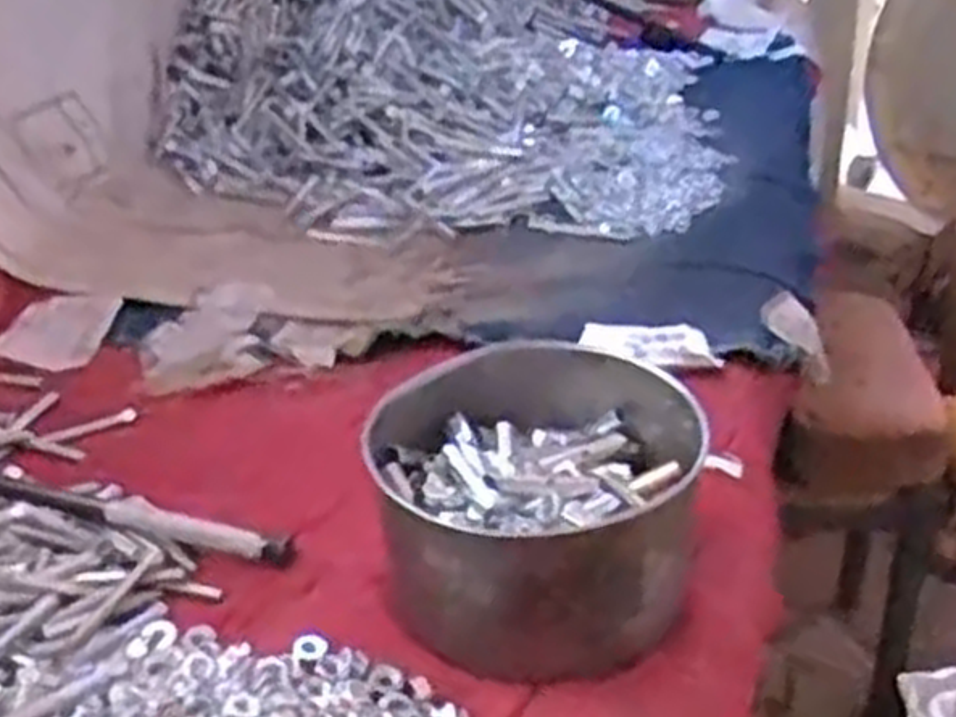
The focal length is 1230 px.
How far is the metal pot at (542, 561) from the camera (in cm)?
53.0
